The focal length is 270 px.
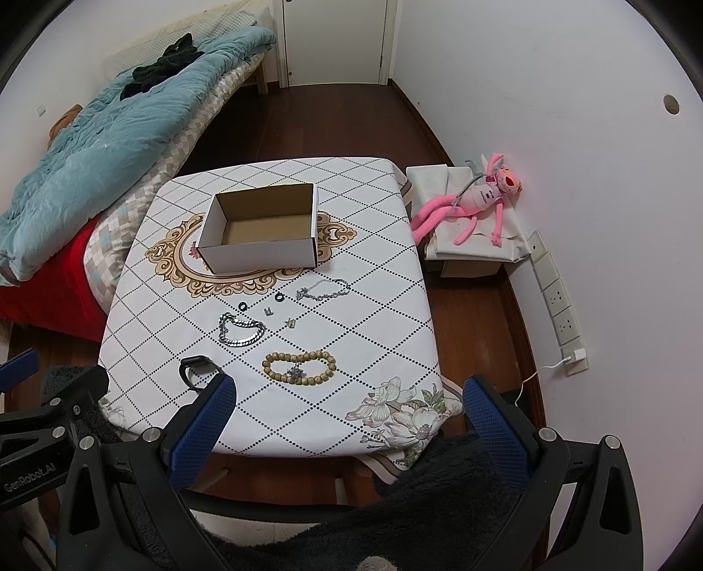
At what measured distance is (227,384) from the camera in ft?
0.326

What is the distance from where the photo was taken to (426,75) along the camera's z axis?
3.789ft

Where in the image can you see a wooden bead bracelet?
(300, 368)

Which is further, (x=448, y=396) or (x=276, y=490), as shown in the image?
(x=276, y=490)

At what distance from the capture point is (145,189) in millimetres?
515

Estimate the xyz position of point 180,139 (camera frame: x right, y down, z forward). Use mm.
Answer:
(-542, -511, 634)

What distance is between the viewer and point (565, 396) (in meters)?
0.566

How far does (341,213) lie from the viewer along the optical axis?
476 millimetres

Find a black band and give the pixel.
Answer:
(193, 371)

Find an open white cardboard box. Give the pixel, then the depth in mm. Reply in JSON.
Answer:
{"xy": [263, 254], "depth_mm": 381}

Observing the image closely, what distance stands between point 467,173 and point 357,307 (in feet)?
2.688

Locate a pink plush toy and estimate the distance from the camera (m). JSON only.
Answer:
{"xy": [475, 197], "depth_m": 0.786}

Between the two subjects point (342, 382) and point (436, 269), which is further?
point (436, 269)

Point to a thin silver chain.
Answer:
[324,290]

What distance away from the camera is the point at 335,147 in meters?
1.312

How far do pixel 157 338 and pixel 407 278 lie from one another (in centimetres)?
41.4

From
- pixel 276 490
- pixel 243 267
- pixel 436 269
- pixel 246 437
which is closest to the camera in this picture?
pixel 246 437

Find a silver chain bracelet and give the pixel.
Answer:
[240, 332]

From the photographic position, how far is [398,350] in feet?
1.201

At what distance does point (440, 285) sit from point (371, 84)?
82.06 inches

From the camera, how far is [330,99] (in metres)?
1.642

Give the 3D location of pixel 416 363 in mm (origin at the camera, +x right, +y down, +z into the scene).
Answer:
(92, 88, 357)

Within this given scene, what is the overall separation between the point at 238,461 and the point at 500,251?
1032mm
